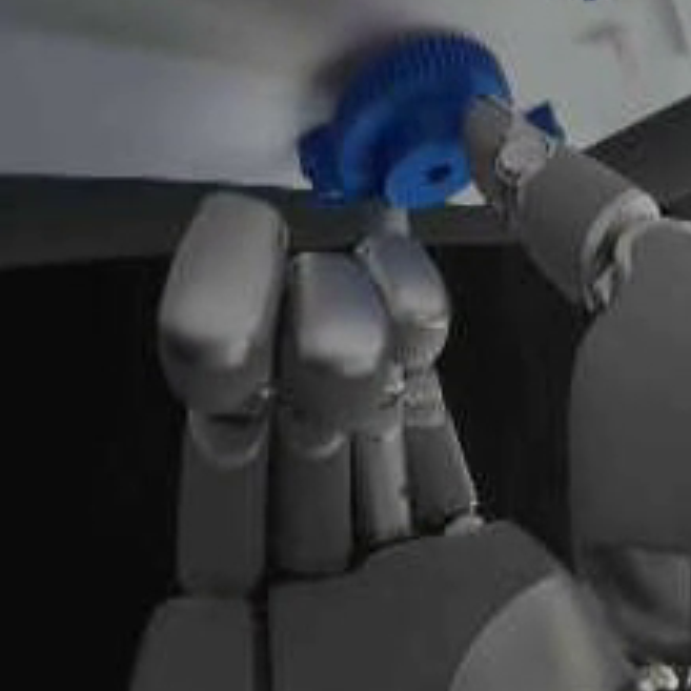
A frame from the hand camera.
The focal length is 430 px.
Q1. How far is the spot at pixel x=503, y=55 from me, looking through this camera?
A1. It's 12.1 cm away.

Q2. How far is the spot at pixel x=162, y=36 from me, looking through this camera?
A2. It's 9.3 cm away.

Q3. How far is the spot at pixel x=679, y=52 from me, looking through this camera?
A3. It's 11.6 cm away.

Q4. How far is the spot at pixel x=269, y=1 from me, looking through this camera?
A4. It's 9.0 cm away.

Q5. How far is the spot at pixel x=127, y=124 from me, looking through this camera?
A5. It's 12.1 cm away.

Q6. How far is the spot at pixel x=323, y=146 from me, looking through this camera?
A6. It's 14.7 cm away.

